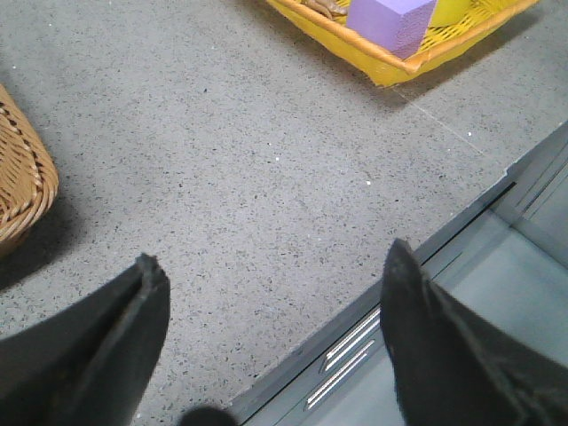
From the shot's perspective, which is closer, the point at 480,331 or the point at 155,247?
the point at 480,331

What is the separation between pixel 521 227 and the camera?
1.324m

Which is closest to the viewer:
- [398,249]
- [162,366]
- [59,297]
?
[398,249]

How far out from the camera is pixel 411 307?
9.7cm

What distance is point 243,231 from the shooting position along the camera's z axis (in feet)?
1.087

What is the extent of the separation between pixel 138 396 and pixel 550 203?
1352 mm

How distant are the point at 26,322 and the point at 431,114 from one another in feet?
1.227

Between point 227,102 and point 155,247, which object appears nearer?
point 155,247

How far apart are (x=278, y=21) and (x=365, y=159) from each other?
0.719 feet

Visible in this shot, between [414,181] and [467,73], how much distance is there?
0.171m

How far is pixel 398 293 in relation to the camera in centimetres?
10.4

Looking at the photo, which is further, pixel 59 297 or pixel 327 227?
pixel 327 227

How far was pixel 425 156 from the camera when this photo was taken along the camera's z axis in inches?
15.27

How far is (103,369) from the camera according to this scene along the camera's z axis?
0.077 m

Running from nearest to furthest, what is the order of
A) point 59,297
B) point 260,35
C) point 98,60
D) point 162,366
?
point 162,366
point 59,297
point 98,60
point 260,35

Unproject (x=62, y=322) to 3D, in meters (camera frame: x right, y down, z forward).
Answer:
(-0.039, 0.023, 0.077)

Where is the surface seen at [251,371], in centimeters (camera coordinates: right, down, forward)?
(-2.1, 11.0, 27.1)

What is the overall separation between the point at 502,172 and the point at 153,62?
1.148 feet

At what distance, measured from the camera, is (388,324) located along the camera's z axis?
0.108m

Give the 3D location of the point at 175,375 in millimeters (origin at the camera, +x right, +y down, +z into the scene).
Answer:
(-67, 111, 267)

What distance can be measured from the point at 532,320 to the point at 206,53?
1.166 m

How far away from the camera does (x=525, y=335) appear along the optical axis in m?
1.172

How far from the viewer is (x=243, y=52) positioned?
1.524ft
